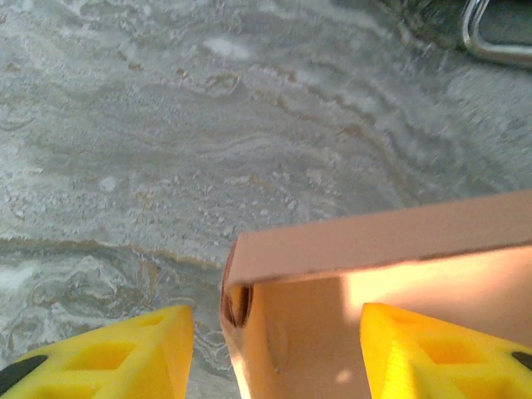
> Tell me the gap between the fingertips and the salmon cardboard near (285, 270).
2.5 centimeters
